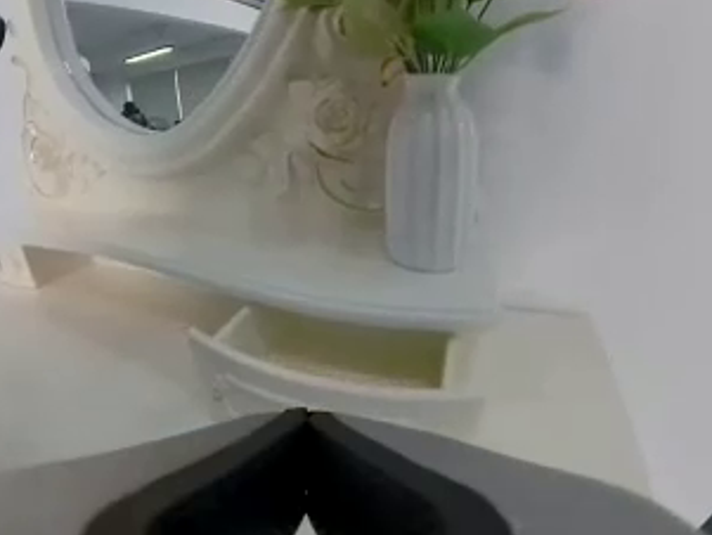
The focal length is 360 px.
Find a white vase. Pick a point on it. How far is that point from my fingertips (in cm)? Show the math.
Where the fingertips would meet: at (285, 411), depth ≈ 10.7 cm
White vase: at (431, 171), depth ≈ 20.9 cm
Forward = object depth - fingertip depth = 20.9 - 10.7 = 10.2 cm
Right of the fingertips ≈ 8.2 cm
Down from the fingertips ≈ -9.6 cm
Total distance = √(forward² + right² + down²) = √(10.2² + 8.2² + (-9.6)²) = 16.2 cm
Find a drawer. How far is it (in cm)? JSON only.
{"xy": [344, 353], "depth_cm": 24.7}
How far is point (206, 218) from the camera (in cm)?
40.5
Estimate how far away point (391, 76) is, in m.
0.273
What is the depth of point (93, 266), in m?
0.515
